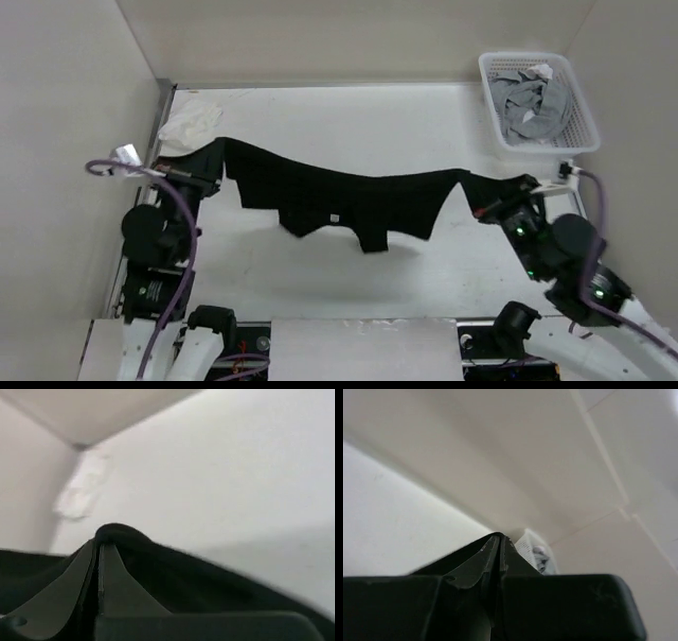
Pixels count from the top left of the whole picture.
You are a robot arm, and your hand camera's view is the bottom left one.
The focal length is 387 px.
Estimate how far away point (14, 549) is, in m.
0.958
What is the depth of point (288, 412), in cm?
56.1
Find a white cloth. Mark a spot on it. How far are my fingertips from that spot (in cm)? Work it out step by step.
Where the fingertips would meet: at (100, 547), depth ~ 14.9 cm
White cloth: at (82, 489), depth ~ 91.3 cm
Forward = object depth - fingertip depth = 91.3 - 14.9 = 76.4 cm
Right of the fingertips ~ -6.7 cm
Down from the fingertips ~ -3.8 cm
Total distance = sqrt(forward**2 + right**2 + down**2) = sqrt(76.4**2 + (-6.7)**2 + (-3.8)**2) = 76.8 cm
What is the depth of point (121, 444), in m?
0.896
